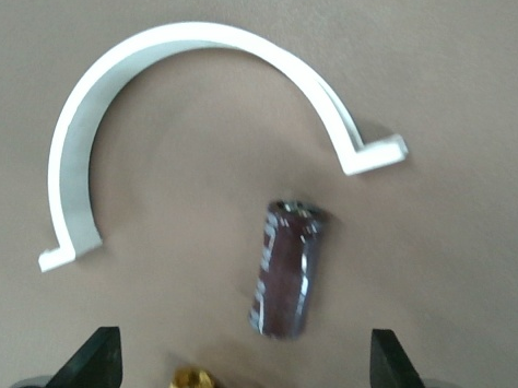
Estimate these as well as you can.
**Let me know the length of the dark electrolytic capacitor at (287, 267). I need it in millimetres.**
approximately 65 mm

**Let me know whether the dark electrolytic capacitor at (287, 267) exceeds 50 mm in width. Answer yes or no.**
no

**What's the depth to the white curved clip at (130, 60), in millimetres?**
approximately 203 mm

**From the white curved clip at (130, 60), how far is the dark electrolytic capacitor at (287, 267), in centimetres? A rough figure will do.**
approximately 12 cm

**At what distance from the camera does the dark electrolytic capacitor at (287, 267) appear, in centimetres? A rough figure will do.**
approximately 19 cm

